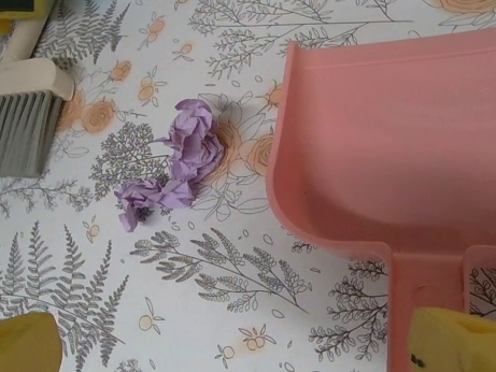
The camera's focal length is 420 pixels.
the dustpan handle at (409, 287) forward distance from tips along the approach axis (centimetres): 5.2
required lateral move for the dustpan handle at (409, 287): right
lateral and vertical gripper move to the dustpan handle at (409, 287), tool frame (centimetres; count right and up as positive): (6.6, -3.3)
